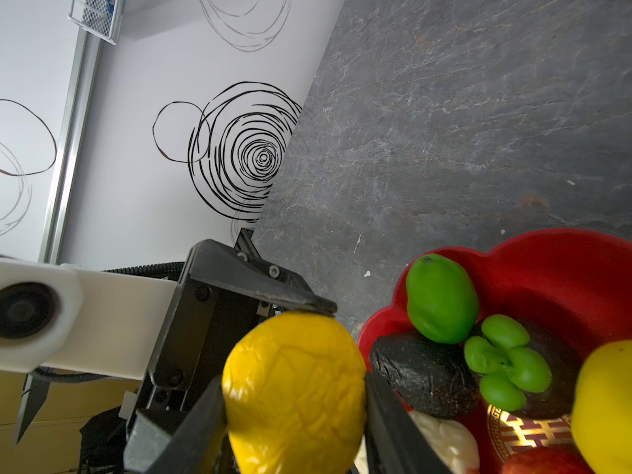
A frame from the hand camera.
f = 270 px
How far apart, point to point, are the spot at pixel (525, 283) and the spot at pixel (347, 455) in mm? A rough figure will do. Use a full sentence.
Measured in 3D, the distance from the spot at pixel (525, 283) to the spot at pixel (347, 455) is 185mm.
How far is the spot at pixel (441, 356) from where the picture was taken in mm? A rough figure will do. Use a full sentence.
The depth of the spot at pixel (441, 356) is 208mm.
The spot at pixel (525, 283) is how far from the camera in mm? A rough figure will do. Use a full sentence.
The distance from the camera to the spot at pixel (525, 283) is 198mm.
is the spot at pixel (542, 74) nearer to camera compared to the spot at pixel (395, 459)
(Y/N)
N
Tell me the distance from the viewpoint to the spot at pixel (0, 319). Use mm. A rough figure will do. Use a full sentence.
The spot at pixel (0, 319) has a depth from the camera of 89mm.
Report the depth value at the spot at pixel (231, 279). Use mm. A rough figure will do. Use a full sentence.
From the viewpoint of this photo, the spot at pixel (231, 279) is 113mm away.
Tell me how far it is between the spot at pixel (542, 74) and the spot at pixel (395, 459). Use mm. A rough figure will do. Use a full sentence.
The 3D distance between the spot at pixel (542, 74) and the spot at pixel (395, 459) comes to 311mm.
